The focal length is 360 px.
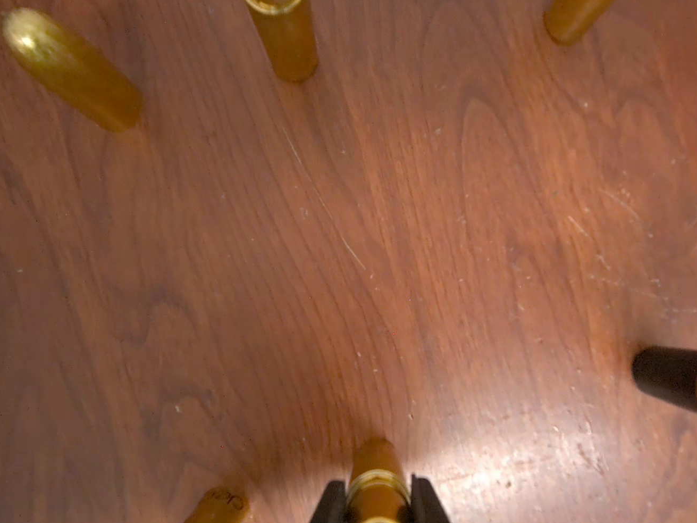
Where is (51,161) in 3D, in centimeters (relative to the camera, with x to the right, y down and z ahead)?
(-10.8, -3.4, 14.5)

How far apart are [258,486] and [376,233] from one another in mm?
98

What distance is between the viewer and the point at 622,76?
139 millimetres

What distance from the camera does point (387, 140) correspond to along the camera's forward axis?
0.460 ft

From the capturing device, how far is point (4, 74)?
14.9 cm

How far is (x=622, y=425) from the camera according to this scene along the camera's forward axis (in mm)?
127

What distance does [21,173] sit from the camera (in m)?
0.145

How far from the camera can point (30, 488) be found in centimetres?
13.6

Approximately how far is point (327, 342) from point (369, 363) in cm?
1.7

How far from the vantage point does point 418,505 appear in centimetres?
7.6

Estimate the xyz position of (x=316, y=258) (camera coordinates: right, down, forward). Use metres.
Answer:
(-0.012, 0.000, 0.137)

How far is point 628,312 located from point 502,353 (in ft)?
0.174

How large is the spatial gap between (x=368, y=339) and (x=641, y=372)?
105 millimetres

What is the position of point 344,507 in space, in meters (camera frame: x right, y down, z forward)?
(-0.001, 0.056, 0.084)

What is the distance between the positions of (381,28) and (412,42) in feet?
0.042

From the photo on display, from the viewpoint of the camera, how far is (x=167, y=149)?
143 mm

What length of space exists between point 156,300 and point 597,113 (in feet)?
0.601

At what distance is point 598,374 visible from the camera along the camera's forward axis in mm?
129
